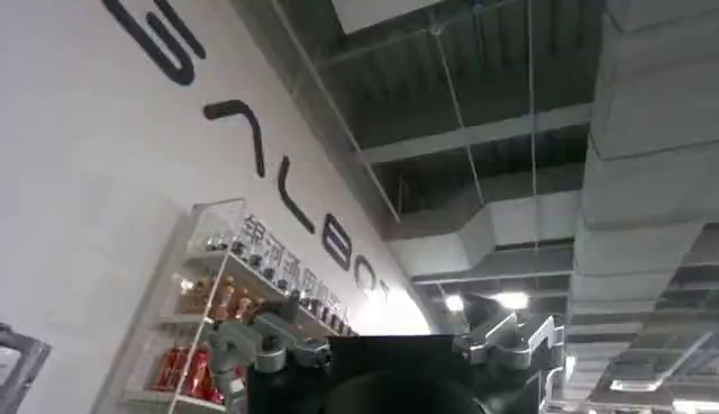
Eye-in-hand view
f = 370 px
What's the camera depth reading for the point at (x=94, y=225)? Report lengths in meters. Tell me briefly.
Somewhere near 0.438 meters.
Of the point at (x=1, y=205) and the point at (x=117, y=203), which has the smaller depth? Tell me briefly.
I'd say the point at (x=1, y=205).
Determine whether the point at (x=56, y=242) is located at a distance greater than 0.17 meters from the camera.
yes
